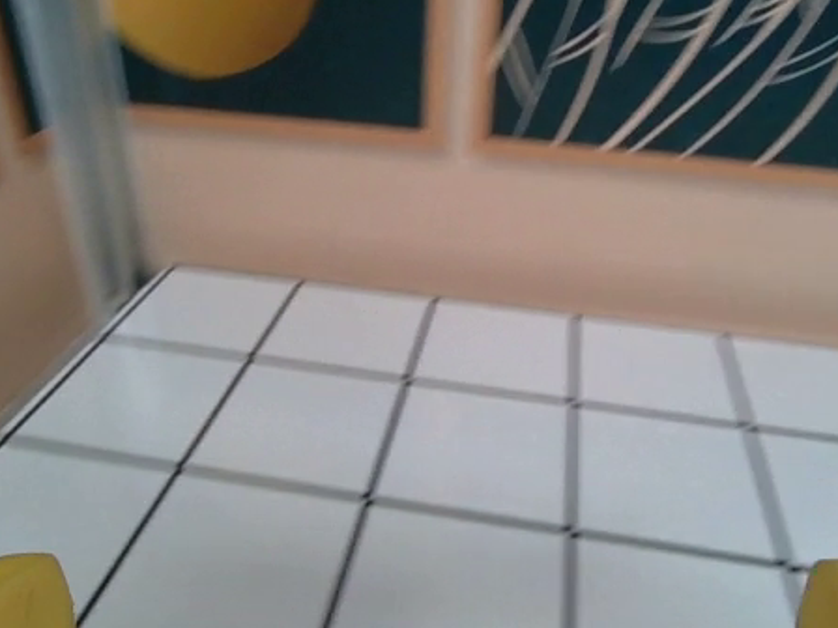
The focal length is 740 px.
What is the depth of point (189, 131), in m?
0.526
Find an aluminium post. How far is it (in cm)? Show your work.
Location: (64, 79)
Opposite edges: (35, 100), (124, 79)
Size in pixels = √((124 − 35)² + (100 − 79)²) = 91 px
Real size ≈ 6.0 cm
Distance = focal length × real size / size in pixels = 740 × 6.0 / 91 = 48.8 cm
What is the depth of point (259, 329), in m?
0.491
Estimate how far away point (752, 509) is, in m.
0.369
